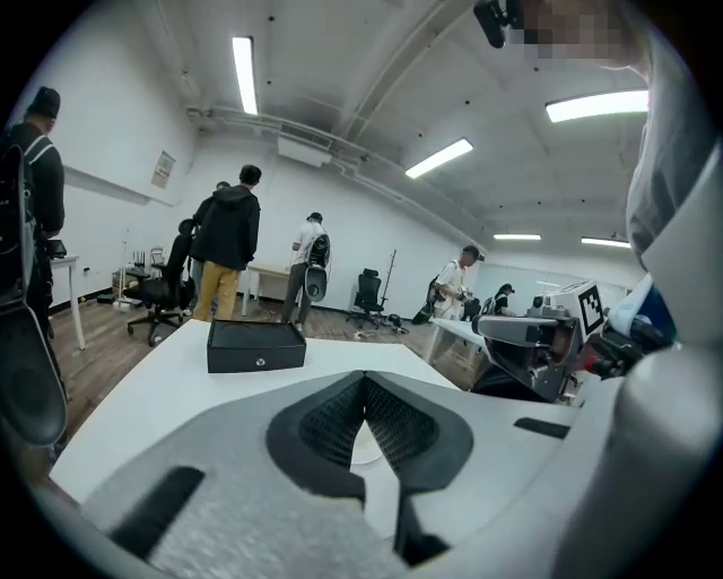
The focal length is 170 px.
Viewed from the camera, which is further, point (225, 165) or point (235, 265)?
point (225, 165)

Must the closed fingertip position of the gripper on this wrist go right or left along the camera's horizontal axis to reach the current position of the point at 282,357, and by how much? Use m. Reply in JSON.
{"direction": "left", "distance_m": 0.206}

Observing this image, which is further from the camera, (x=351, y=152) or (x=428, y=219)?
(x=428, y=219)

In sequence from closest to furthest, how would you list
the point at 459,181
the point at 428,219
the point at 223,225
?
the point at 223,225, the point at 459,181, the point at 428,219

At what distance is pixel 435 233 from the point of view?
429.9cm

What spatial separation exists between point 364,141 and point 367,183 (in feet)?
2.77

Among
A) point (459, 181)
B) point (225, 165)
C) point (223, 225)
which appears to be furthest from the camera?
point (459, 181)

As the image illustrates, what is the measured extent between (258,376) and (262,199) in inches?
133.17

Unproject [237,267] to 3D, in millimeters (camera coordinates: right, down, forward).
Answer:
(-1074, -180, 1286)

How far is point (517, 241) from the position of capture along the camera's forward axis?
403.3 centimetres

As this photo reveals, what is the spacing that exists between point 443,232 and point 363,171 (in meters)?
2.73

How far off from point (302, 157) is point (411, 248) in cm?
308.7

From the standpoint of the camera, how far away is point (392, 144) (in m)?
2.64

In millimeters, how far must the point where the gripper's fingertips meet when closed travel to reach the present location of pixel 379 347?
615

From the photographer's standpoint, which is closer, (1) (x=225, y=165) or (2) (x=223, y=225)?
(2) (x=223, y=225)

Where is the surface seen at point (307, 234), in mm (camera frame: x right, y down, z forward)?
(-708, -701, 2126)

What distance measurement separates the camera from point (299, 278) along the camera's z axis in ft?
7.09

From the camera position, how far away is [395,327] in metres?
3.50

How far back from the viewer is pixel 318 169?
115.97 inches

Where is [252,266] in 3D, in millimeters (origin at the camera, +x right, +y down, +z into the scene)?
(-1552, -311, 2176)

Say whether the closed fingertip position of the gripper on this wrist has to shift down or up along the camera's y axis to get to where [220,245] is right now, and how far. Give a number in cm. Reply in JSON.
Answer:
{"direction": "up", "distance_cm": 40.5}

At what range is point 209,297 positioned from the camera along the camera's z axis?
4.202 feet

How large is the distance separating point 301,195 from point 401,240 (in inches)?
95.55

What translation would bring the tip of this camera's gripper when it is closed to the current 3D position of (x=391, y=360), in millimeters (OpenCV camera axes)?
(101, 214, 493)

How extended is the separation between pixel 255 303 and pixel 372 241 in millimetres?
2657

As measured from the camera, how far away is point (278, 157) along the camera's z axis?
2604mm

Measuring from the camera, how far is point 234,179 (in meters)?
2.38
